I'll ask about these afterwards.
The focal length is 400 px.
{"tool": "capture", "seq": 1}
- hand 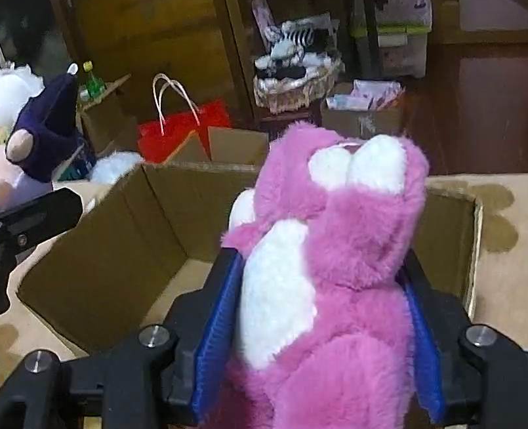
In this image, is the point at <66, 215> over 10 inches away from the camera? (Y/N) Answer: N
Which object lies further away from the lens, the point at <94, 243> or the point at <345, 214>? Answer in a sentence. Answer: Out of the point at <94, 243> and the point at <345, 214>, the one further from the camera is the point at <94, 243>.
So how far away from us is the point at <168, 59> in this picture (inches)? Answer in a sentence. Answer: The depth of the point at <168, 59> is 55.6 inches.
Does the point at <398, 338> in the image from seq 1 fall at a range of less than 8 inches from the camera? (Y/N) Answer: Y
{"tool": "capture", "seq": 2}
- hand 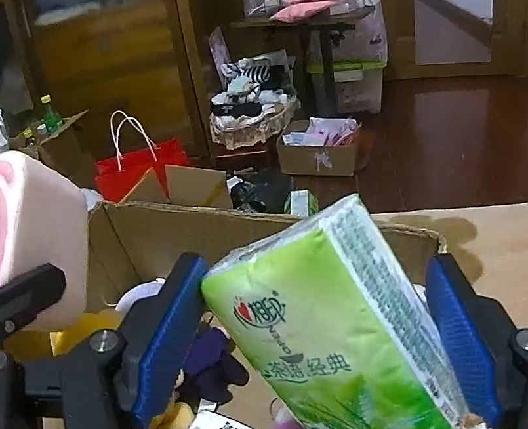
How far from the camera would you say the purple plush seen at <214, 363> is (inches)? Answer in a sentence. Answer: The distance from the camera to the purple plush seen at <214, 363> comes out to 10.3 inches.
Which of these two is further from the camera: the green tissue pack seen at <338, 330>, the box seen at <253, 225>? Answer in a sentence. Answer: Comparing the box seen at <253, 225> and the green tissue pack seen at <338, 330>, the more distant object is the box.
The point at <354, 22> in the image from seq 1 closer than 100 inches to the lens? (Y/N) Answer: Y
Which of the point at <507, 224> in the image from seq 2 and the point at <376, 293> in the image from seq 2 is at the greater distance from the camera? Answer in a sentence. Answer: When the point at <507, 224> in the image from seq 2 and the point at <376, 293> in the image from seq 2 are compared by camera distance, the farther is the point at <507, 224> in the image from seq 2.
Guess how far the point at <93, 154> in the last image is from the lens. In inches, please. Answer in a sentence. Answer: The camera is separated from the point at <93, 154> in the last image by 52.4 inches.
